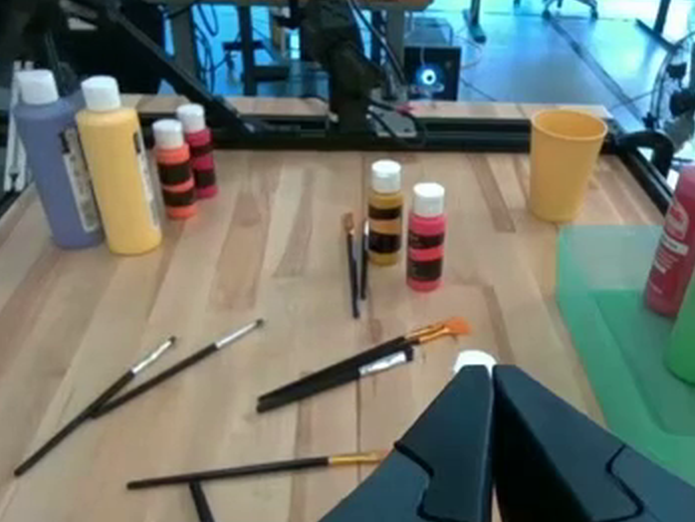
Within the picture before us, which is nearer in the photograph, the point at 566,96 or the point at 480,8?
the point at 566,96

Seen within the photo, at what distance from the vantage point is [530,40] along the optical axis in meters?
3.93

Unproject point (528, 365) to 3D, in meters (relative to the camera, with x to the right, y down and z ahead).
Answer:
(0.148, 0.085, 0.506)

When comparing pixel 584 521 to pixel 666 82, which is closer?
pixel 584 521

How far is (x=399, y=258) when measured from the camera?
63.4 centimetres

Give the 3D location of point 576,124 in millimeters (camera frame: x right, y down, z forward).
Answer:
(250, -149, 678)

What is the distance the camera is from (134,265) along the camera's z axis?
0.64 meters

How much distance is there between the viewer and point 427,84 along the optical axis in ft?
7.89

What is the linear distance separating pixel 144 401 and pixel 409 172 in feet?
1.44

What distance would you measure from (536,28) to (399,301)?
4.14m

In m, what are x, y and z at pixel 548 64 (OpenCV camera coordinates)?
(1.141, -1.111, 3.553)

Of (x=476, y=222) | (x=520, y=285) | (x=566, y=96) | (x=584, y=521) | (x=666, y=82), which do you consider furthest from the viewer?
(x=566, y=96)

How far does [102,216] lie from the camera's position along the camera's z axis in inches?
25.15

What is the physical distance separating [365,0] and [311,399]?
1.36m

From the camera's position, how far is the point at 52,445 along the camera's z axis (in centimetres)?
45.3

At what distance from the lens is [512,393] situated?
0.09 m

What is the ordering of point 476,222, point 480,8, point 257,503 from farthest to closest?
point 480,8 > point 476,222 > point 257,503

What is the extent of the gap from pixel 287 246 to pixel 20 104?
0.26 m

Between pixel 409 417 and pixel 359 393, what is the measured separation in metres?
0.04

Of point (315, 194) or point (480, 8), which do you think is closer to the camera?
point (315, 194)

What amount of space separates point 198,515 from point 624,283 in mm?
421

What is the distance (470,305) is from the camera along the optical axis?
57.3cm

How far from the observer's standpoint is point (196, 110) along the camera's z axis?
0.70 meters
